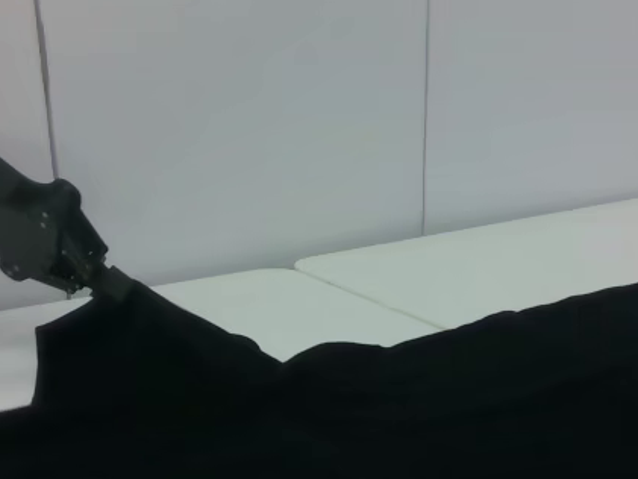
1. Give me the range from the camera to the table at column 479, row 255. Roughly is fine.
Around 925 mm
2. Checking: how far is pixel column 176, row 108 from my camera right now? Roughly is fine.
Around 834 mm
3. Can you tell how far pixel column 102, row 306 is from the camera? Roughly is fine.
Around 616 mm
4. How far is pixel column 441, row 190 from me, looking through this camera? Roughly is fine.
Around 1017 mm
